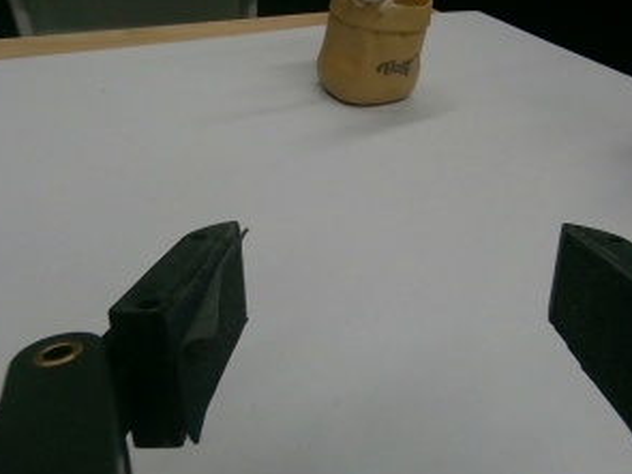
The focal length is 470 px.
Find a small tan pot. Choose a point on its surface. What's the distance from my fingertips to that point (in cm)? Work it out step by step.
Where the fingertips would meet: pixel (395, 258), depth ≈ 11.2 cm
Small tan pot: pixel (367, 65), depth ≈ 35.5 cm
Forward = object depth - fingertip depth = 35.5 - 11.2 = 24.3 cm
Right of the fingertips ≈ 0.2 cm
Down from the fingertips ≈ -13.3 cm
Straight-line distance = √(forward² + right² + down²) = √(24.3² + 0.2² + (-13.3)²) = 27.7 cm
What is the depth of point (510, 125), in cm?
39.7
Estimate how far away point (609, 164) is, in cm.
37.1
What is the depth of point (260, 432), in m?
0.168
